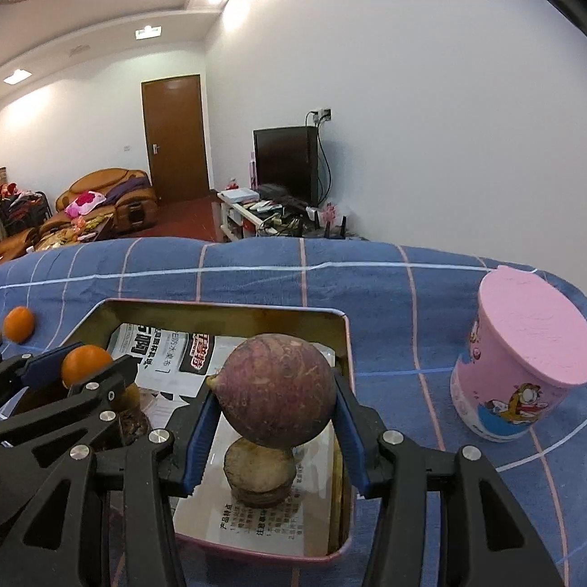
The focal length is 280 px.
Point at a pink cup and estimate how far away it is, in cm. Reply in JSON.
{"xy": [499, 396], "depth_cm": 11.4}
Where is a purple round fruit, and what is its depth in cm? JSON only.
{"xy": [275, 392], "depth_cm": 9.0}
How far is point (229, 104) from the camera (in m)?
2.45
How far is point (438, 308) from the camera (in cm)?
19.9
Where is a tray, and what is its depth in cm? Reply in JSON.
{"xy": [326, 327], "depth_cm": 19.1}
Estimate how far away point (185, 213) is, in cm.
342.3
